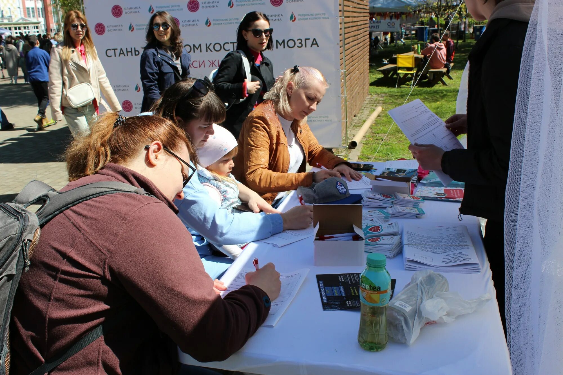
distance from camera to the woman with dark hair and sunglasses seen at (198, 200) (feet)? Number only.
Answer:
6.8
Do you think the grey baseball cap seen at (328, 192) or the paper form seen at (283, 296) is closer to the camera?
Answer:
paper form
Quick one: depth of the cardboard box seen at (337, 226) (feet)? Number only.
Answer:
6.4
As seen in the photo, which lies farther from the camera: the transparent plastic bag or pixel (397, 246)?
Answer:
pixel (397, 246)
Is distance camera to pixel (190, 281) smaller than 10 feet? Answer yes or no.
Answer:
yes
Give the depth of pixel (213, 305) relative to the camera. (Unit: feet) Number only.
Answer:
4.8
